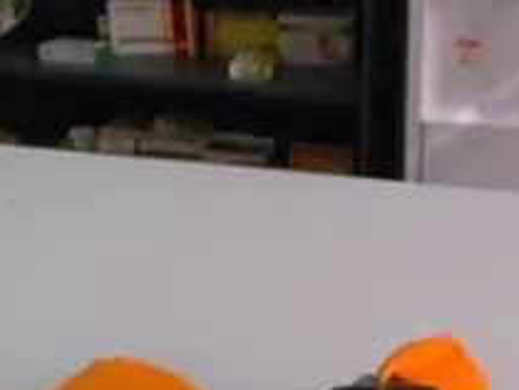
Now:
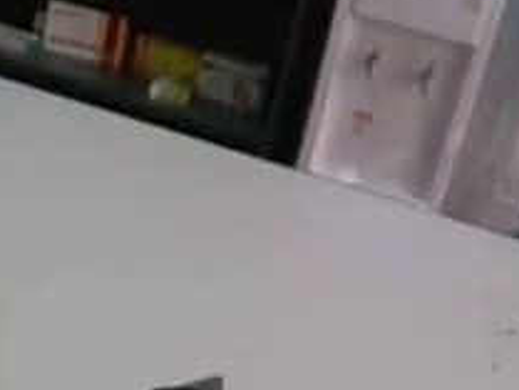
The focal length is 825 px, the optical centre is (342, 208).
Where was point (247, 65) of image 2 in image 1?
[328, 16]
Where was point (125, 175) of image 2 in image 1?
[142, 262]
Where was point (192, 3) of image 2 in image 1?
out of view
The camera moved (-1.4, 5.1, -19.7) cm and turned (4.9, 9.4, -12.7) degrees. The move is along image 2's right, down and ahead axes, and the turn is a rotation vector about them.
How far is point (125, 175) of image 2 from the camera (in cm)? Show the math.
Same point in image 1: (142, 262)
Lens distortion: small
With the camera's turn undone = (142, 262) rotated by (-4.9, -9.4, 12.7) degrees = (-25, 274)
Parallax in x = -25 - 125 = -150 px
Pixels from centre = -25 - 342 = -367 px
Depth = (focal length * move right - pixels from centre * move ahead) / parallax = (825 * (-1.4) - (-367) * (-19.7)) / (-150) = (-1155 - 7229.9) / (-150) = -8384.9 / (-150) = 55.9 cm
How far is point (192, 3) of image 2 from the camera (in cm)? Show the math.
Same point in image 1: out of view, so can't triangulate
Depth by eye: about 189.0 cm
